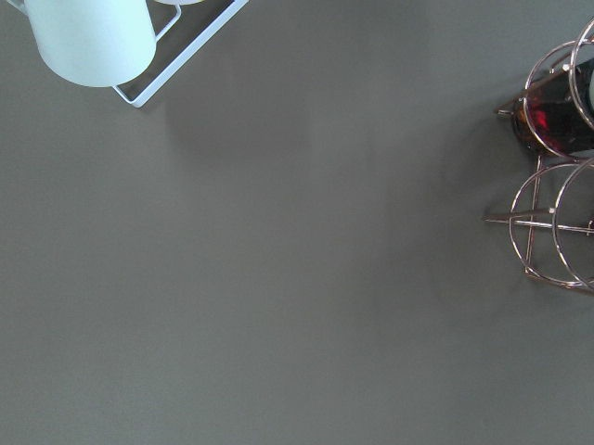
[request] The point at x=329, y=69 is how far from the camera? Report lengths in millimetres. A rough figure will do. Just the number.
[reply] 370
[request] Estimate the camera's range to the point at x=411, y=250. Report lengths in millimetres. A rough figure will do. Just the number.
[reply] 367
[request] Please report the distance between the lens and the point at x=206, y=66. Report lengths in millimetres. A rough figure will do. Just the number.
[reply] 376
[request] Compute the depth of the point at x=330, y=353 in camera coordinates. Report lengths in millimetres. A rough figure will do. Just the number.
[reply] 371
[request] Give the depth of the point at x=161, y=66 relative to the camera. Report lengths in millimetres. A rough figure will do. Just the number.
[reply] 376
[request] what is distance of the point at x=386, y=200 to the camera
Report lengths in millimetres. A rough figure will do. Just the number.
[reply] 368
